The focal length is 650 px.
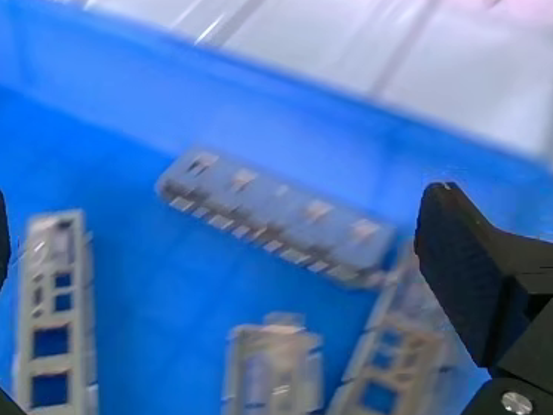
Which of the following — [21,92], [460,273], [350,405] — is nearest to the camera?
[460,273]

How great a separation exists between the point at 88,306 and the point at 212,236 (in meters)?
0.073

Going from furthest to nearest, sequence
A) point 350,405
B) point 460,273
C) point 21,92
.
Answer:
1. point 21,92
2. point 350,405
3. point 460,273

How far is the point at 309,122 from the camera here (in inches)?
12.09

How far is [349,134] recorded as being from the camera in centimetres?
30.1

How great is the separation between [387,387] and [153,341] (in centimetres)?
10.0

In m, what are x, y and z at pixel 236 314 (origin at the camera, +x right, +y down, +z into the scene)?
(-0.019, 0.049, 0.297)

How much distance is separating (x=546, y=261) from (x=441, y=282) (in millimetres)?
26

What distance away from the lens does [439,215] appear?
152mm

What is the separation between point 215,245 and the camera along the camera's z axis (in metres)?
0.320

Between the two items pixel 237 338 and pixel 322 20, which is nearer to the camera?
pixel 237 338

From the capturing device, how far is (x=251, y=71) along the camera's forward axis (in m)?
0.307

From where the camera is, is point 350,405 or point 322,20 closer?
point 350,405

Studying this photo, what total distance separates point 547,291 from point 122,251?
228 mm

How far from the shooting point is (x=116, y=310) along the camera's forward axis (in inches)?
11.51

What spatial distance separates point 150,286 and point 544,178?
17.2 centimetres

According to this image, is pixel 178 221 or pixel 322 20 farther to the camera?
pixel 322 20

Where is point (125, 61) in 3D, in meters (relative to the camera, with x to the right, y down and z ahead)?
(-0.081, -0.078, 0.333)

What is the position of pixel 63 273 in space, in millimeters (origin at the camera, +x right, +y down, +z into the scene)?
(-95, 30, 278)

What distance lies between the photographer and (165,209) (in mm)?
332

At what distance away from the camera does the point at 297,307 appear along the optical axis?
302 millimetres

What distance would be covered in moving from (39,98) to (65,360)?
191mm

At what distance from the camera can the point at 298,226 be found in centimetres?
31.5
